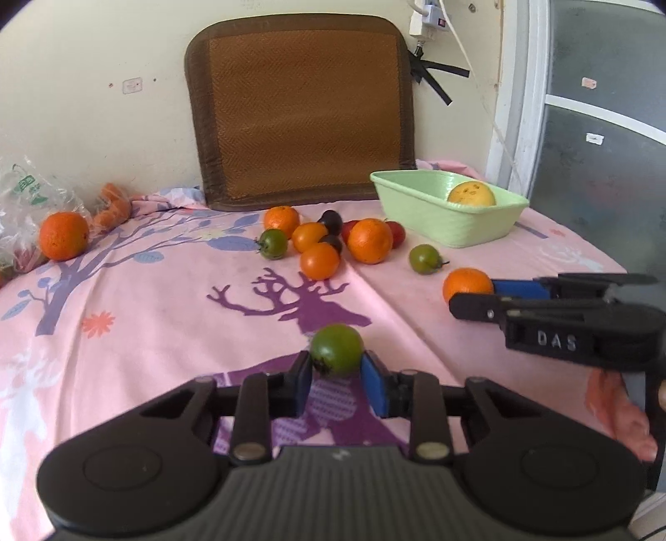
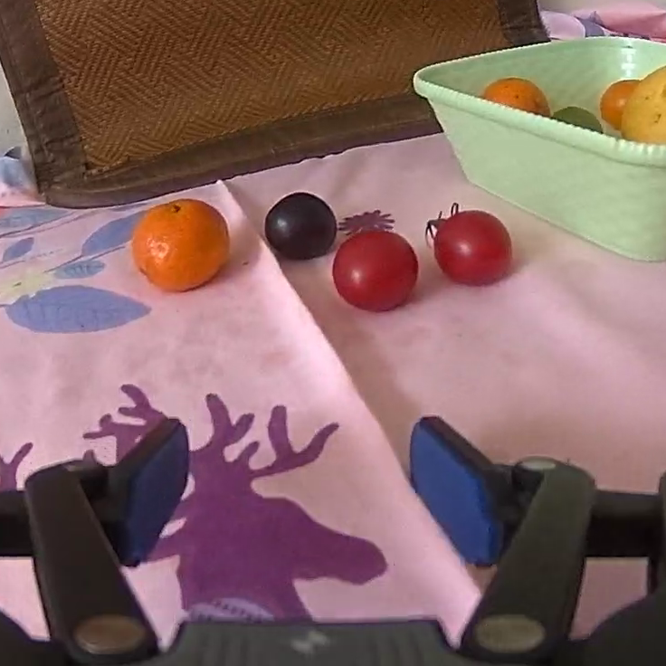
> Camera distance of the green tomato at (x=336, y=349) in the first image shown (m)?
0.15 m.
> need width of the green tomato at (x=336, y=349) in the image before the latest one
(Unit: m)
0.03 m.
